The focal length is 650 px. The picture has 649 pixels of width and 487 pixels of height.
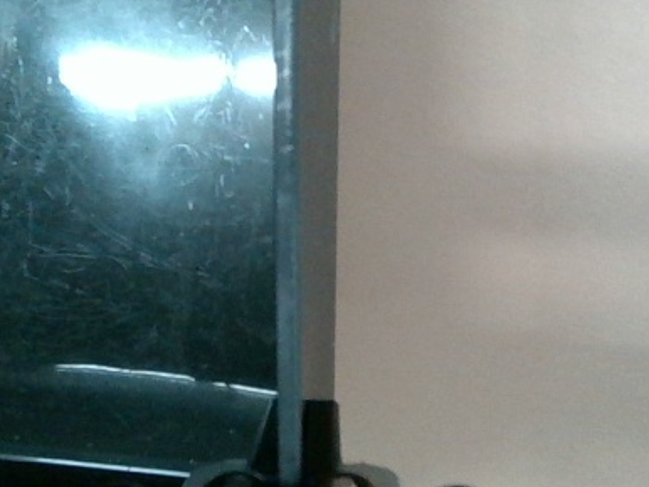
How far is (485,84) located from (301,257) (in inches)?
5.26

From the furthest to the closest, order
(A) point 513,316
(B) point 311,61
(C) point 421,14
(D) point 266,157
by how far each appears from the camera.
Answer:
(A) point 513,316, (C) point 421,14, (D) point 266,157, (B) point 311,61

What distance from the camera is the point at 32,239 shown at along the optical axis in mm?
215

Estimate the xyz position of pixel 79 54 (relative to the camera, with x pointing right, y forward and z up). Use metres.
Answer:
(-0.075, 0.198, 0.058)

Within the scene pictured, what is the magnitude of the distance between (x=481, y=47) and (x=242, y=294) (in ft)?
0.389

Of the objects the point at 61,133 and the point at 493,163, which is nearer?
the point at 61,133

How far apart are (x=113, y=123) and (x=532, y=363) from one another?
0.179 m

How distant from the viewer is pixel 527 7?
8.60 inches

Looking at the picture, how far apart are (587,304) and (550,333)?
0.059 ft

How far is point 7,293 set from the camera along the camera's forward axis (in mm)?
221

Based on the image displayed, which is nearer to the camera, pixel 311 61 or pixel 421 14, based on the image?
pixel 311 61

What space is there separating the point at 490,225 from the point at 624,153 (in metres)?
0.055

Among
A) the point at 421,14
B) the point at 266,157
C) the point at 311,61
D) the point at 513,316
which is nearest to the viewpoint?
the point at 311,61

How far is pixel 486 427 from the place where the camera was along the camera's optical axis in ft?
0.875

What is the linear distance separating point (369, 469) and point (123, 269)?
116 mm

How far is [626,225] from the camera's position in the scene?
0.778ft

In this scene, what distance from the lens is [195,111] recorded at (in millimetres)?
197

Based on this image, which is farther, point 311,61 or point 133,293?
point 133,293

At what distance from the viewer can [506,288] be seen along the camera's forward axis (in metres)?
0.249

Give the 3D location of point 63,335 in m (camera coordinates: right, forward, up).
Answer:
(-0.087, 0.221, -0.030)

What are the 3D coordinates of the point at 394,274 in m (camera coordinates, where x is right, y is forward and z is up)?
(0.027, 0.252, -0.012)

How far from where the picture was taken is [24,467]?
0.739 ft

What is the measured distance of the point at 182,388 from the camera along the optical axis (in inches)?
8.58
